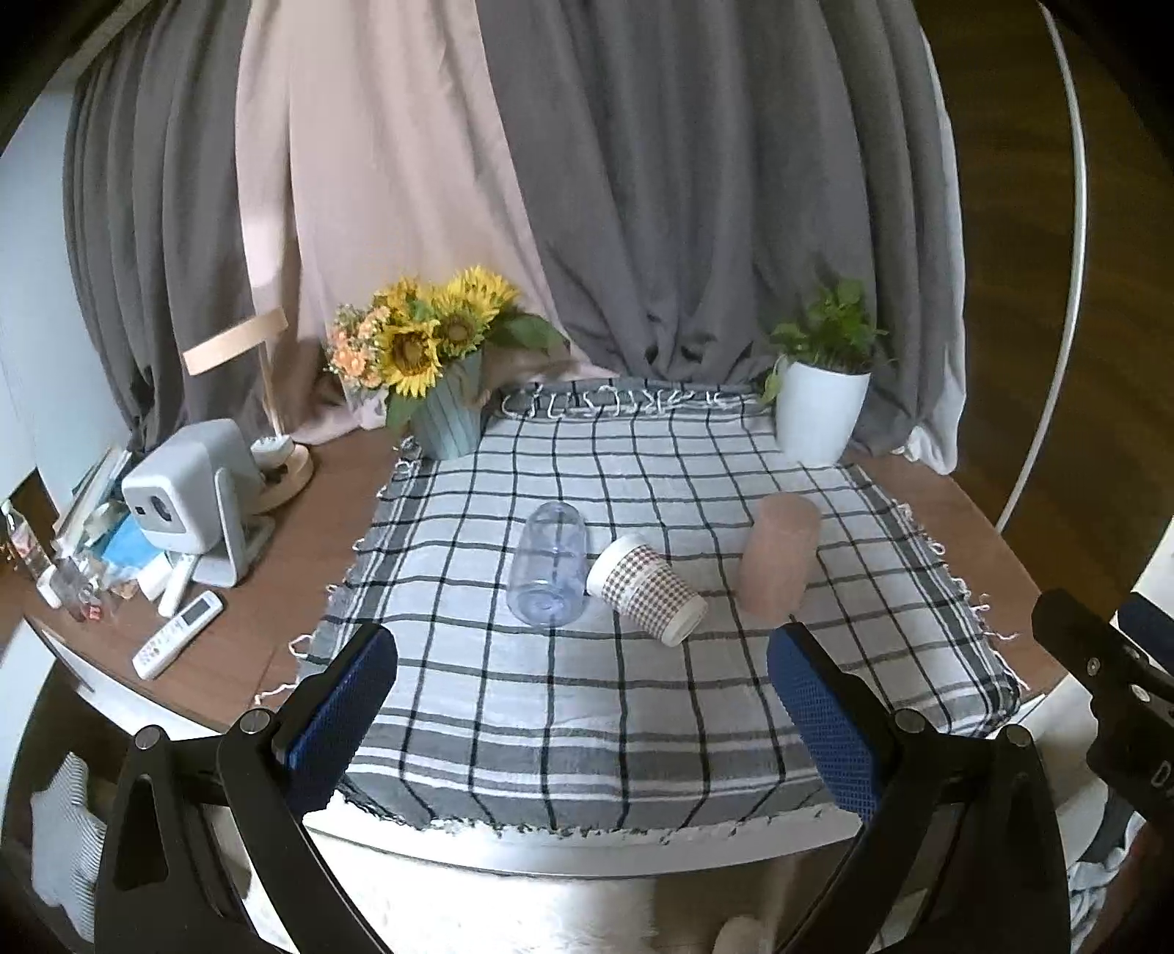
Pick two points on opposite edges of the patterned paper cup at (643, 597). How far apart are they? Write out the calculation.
Physical size ≈ 5.7 cm
Endpoints: (630, 617), (667, 563)
Size in pixels = √((667 − 630)² + (617 − 563)²) = 65 px
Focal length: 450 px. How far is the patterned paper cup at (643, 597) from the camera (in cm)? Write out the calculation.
Depth = focal length × physical size ÷ size in pixels = 450 × 5.7 ÷ 65 = 39.5 cm
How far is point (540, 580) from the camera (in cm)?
44.2
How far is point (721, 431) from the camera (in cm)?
69.7
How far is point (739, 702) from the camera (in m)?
0.333
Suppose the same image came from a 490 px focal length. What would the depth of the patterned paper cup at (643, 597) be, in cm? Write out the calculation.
Depth = focal length × physical size ÷ size in pixels = 490 × 5.7 ÷ 65 = 43.0 cm
